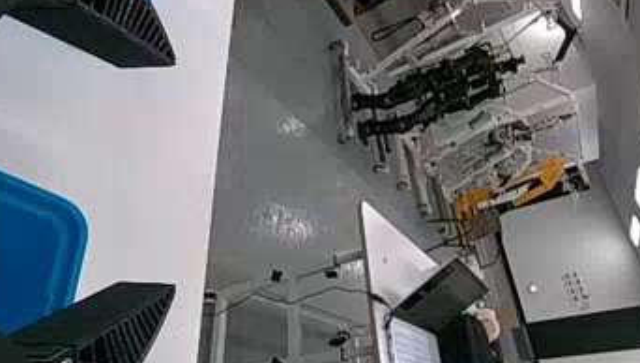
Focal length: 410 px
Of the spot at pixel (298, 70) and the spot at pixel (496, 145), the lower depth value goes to the spot at pixel (298, 70).
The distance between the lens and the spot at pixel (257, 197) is 195 centimeters.
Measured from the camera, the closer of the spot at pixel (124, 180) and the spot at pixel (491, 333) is the spot at pixel (124, 180).
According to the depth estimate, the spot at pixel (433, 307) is 113 centimeters from the camera.
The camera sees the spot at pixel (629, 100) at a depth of 518 centimeters.
